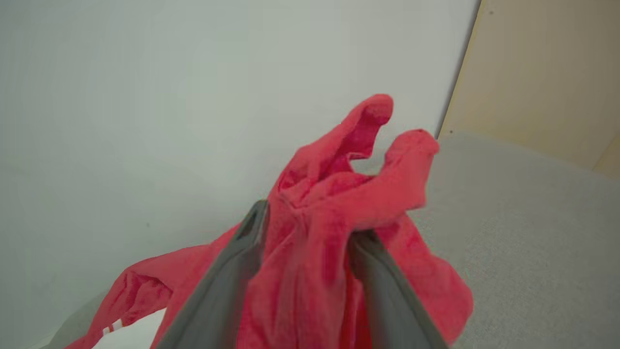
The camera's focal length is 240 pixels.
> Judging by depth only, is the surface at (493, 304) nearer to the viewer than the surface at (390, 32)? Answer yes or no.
Yes.
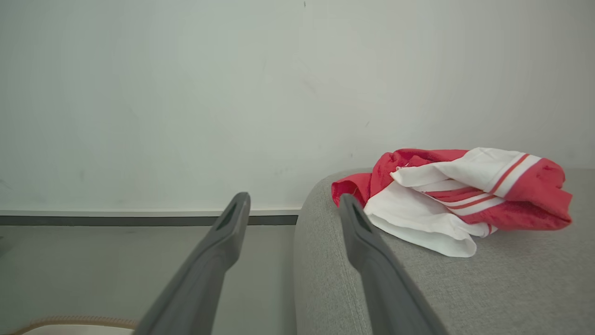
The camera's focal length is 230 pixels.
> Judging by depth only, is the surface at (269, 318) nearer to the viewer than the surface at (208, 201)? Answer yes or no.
Yes.
